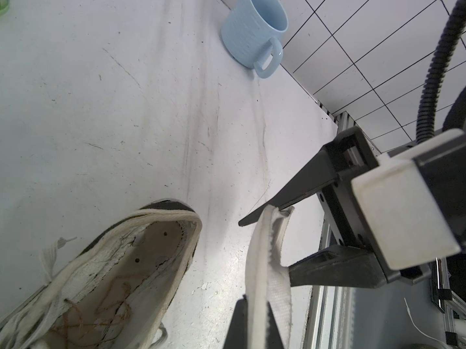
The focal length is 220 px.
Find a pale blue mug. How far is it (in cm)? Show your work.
Pixel: (255, 24)
Edge pixels: (230, 12), (280, 43)
Size in the image = sqrt((280 - 230)^2 + (43 - 12)^2) = 59 px
Actual size: about 9.9 cm
Distance from the camera = focal length * actual size / size in the image = 220 * 9.9 / 59 = 36.9 cm
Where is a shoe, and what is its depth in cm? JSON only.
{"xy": [81, 330], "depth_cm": 18.9}
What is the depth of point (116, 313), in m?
0.203
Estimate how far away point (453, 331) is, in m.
0.554
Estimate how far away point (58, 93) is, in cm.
23.7
